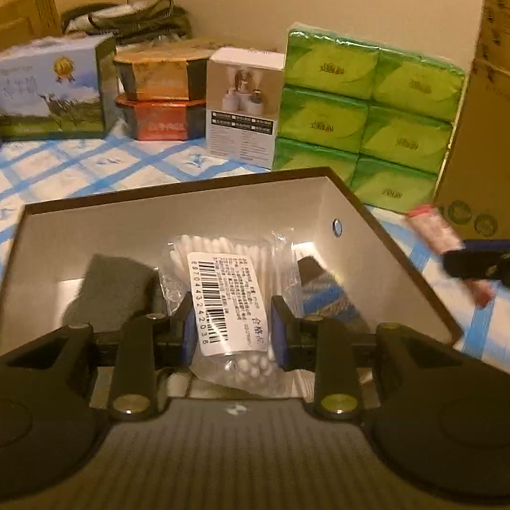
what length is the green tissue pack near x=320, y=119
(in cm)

Roughly 13.0 centimetres at its longest.

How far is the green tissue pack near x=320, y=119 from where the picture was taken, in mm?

503 millimetres or so.

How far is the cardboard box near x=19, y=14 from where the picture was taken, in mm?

I'd say 957 millimetres.

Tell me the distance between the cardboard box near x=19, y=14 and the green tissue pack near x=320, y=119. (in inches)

Roughly 46.2 inches.

